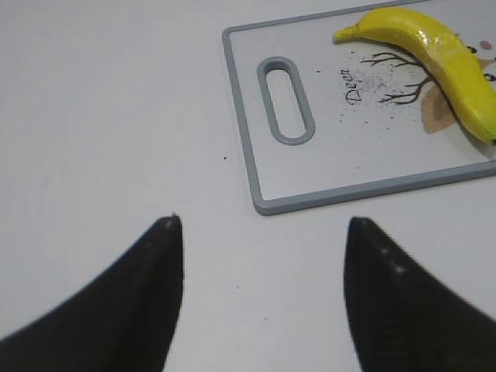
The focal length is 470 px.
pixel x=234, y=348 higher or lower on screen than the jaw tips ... Lower
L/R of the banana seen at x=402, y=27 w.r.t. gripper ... Right
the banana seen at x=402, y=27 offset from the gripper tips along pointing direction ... 14.1 inches
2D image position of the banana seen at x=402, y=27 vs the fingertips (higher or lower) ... Higher
